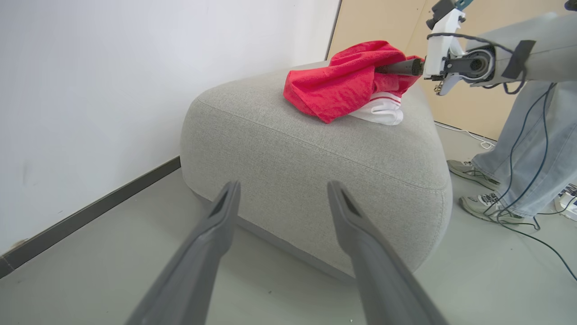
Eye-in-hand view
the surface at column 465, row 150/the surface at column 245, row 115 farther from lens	surface at column 465, row 150
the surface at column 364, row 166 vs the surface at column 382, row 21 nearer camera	surface at column 364, row 166
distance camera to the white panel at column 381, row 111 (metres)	0.40
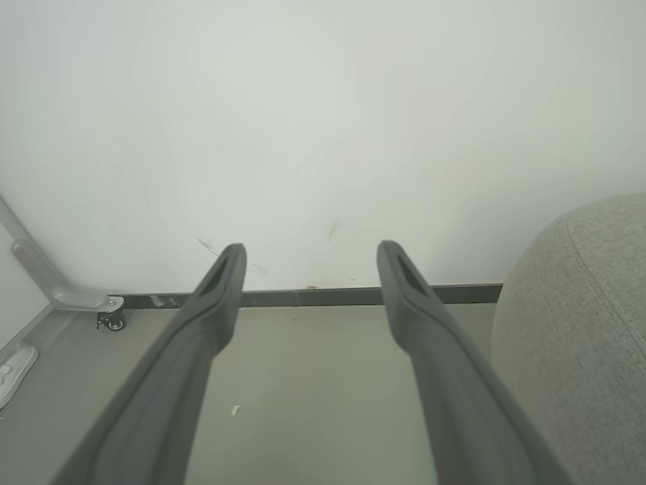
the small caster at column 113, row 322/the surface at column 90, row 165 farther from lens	small caster at column 113, row 322
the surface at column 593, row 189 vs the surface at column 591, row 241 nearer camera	surface at column 591, row 241
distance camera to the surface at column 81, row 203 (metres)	0.63
